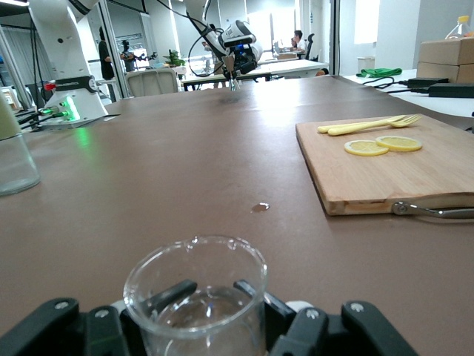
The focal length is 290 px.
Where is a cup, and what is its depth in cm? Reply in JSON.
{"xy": [175, 330], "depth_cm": 9.4}
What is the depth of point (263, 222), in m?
0.288
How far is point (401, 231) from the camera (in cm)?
24.9
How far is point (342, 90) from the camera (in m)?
1.016
